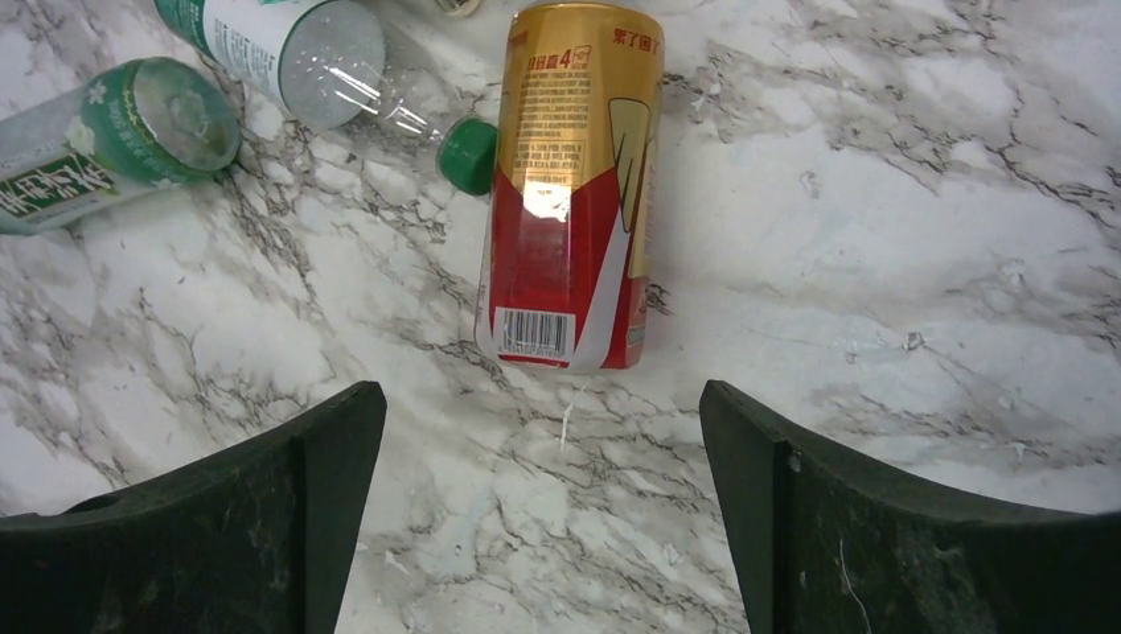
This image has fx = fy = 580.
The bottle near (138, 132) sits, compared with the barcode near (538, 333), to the left in the photo.
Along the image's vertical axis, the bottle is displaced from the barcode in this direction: up.
